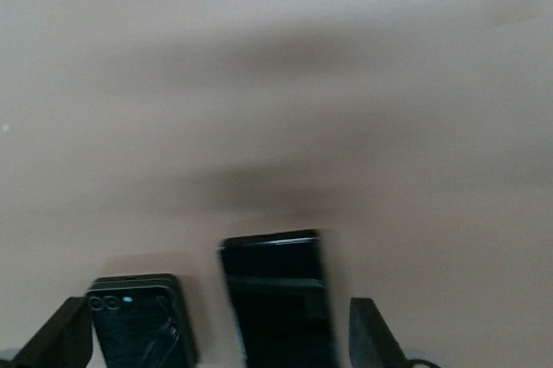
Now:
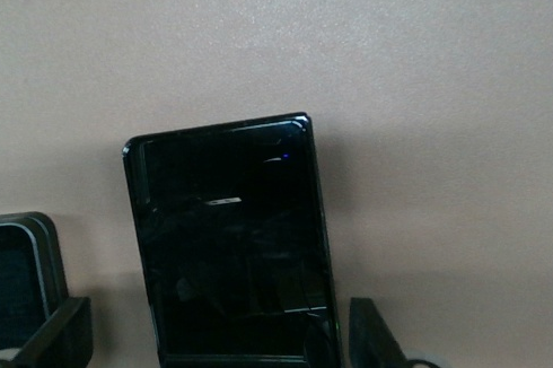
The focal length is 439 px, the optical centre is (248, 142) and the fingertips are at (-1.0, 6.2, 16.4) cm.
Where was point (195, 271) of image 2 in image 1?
[261, 310]
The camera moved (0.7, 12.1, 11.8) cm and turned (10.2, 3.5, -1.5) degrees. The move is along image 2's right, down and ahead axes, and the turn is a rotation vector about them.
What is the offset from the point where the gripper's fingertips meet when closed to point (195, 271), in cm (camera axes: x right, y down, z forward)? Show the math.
Match in image 1: (261, 310)
Lens distortion: small
Without the rotation = (261, 310) rotated by (-10.2, -3.5, 1.5) degrees = (228, 407)
Disparity in y = 407 - 271 = 136 px
Pixels from centre = 407 - 142 = 265 px
Depth = (focal length · move down - pixels from centre · move ahead) / disparity = (439 · 12.1 - 265 · 11.8) / 136 = (5311.9 - 3127) / 136 = 2184.9 / 136 = 16.1 cm
Right of the camera = (x - centre x) · depth / focal length = (195 - 248) · 16.1 / 439 = -1.9 cm
Down from the camera = (y - centre y) · depth / focal length = (271 - 142) · 16.1 / 439 = 4.7 cm
From the fingertips = (right, down, depth) - fingertips = (-1.9, 4.7, 16.1) - (-1.0, 6.2, 16.4) = (-0.9, -1.5, -0.3) cm
Would closing now pinch that exact spot? maybe
